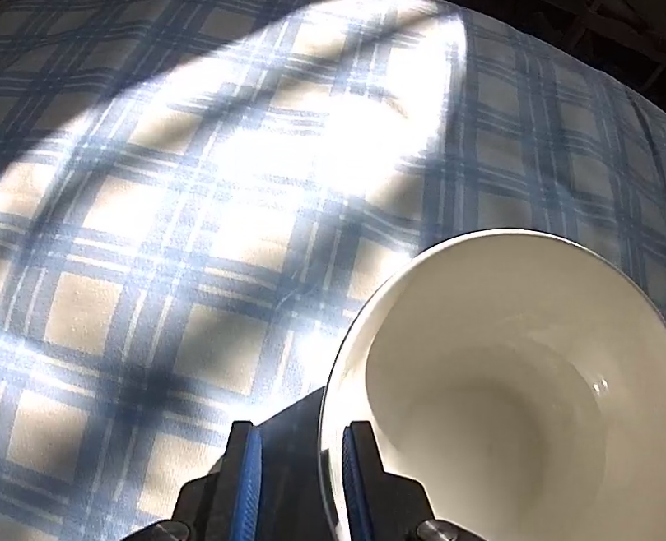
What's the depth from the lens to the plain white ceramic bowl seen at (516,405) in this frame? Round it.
roughly 0.19 metres
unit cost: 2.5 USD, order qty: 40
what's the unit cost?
2.5 USD
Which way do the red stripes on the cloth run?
The stripes are blue, not red.
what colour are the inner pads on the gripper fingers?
They're blue.
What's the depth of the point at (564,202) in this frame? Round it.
roughly 0.26 metres
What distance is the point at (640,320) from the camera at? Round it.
roughly 0.16 metres
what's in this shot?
A gripper with its fingers at the left rim of an empty off-white bowl, on a blue and cream plaid cloth with patches of bright sunlight.
